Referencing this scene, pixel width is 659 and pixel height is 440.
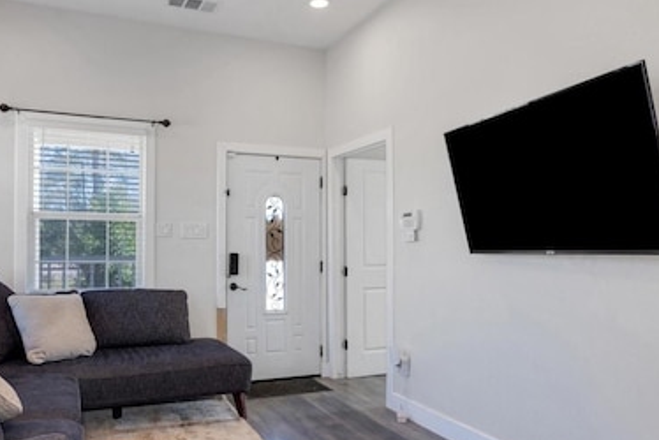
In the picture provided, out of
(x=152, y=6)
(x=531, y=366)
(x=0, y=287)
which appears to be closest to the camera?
(x=531, y=366)

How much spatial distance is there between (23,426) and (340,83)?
372cm

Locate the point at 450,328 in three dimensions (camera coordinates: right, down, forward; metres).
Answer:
(0.75, 0.69, 3.41)

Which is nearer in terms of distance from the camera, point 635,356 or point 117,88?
point 635,356

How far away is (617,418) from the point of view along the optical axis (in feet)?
7.85

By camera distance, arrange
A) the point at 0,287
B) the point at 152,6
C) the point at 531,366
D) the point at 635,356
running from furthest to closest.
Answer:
1. the point at 152,6
2. the point at 0,287
3. the point at 531,366
4. the point at 635,356

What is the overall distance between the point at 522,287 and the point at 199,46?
3.27 metres

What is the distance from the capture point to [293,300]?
4820mm

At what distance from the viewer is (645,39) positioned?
2.37 m

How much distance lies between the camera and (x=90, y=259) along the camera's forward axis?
408 cm

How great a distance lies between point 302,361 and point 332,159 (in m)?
1.86

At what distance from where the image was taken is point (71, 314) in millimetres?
3384

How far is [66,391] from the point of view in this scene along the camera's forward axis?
256 centimetres

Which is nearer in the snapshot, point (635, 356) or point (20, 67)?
point (635, 356)

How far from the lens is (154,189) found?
14.1ft

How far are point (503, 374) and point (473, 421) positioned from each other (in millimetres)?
410

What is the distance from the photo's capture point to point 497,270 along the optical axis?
305 cm

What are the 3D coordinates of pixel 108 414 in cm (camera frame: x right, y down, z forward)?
(-151, 133, 349)

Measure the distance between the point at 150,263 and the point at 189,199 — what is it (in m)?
0.62

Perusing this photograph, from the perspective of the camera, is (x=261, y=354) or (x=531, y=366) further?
(x=261, y=354)

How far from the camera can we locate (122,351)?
3488mm

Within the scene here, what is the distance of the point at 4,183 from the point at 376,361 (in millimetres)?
3474

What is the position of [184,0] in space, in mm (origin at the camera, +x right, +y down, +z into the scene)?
(-1093, -1625, 4009)
